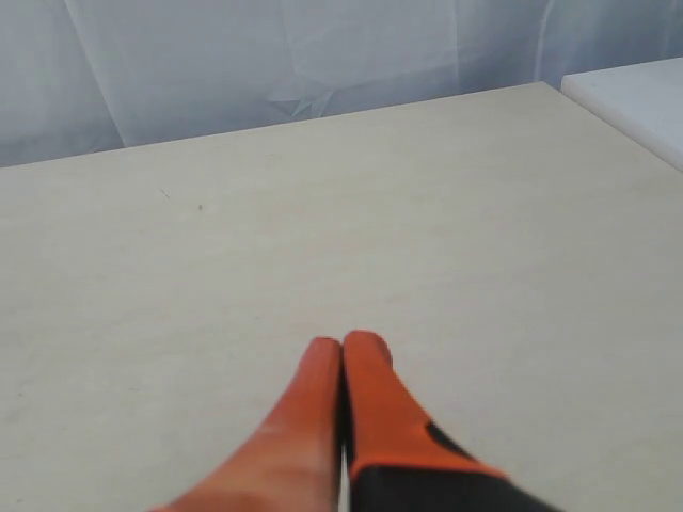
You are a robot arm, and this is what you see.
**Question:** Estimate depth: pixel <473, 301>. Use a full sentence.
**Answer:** From where the picture was taken, pixel <473, 301> is about 38.5 centimetres away.

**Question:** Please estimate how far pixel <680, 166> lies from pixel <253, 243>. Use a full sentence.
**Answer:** Measured point to point, pixel <680, 166> and pixel <253, 243> are 40.8 centimetres apart.

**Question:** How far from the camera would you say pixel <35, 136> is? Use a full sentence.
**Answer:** Relative to the camera, pixel <35, 136> sits at a depth of 71.6 centimetres.

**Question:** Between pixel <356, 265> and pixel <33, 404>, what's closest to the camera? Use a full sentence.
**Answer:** Depth-wise, of pixel <356, 265> and pixel <33, 404>, the nearer is pixel <33, 404>.

